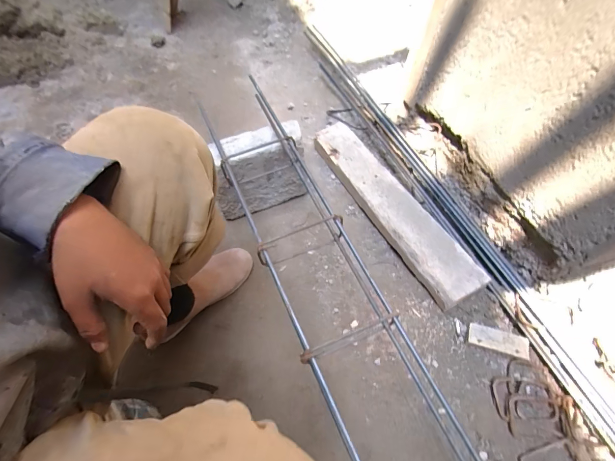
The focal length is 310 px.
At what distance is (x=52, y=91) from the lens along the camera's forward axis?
3.513 feet

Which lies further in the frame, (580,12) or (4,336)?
(580,12)

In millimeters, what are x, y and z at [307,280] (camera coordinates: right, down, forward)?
(1, 114, 705)

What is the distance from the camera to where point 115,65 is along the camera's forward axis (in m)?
1.157

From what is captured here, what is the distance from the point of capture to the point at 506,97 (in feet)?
1.764

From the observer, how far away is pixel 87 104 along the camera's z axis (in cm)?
104.3

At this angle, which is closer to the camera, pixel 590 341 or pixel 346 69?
pixel 590 341

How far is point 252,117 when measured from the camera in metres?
1.053

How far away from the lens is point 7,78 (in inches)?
42.27

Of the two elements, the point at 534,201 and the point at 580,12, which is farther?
the point at 534,201

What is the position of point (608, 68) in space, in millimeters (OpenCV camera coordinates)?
(393, -211, 384)

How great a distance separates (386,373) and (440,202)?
41.1cm

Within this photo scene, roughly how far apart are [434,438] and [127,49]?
1582 mm

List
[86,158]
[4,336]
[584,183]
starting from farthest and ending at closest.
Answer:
1. [584,183]
2. [86,158]
3. [4,336]

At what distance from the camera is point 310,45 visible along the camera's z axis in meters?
1.098

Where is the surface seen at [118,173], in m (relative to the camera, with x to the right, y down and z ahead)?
(-0.195, -0.059, 0.320)

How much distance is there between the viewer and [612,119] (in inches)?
15.52

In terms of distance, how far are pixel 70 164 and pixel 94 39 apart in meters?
1.346

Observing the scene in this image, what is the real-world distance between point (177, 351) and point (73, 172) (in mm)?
474

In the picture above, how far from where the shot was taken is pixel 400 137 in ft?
2.726

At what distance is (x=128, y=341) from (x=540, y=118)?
2.269ft

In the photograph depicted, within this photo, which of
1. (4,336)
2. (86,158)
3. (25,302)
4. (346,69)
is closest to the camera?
(4,336)

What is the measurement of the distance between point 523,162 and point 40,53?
1577 mm
